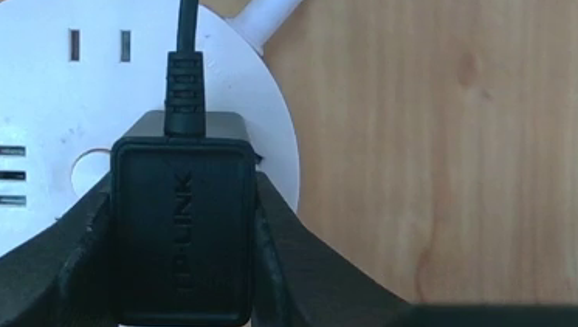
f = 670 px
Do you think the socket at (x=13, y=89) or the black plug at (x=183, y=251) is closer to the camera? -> the black plug
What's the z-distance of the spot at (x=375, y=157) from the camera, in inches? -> 7.7 inches
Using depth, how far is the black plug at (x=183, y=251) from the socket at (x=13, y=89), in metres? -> 0.073 metres
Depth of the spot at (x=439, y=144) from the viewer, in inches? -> 7.7 inches
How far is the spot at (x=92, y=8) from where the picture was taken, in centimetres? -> 15.8 centimetres
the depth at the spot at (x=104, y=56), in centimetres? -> 16.0 centimetres
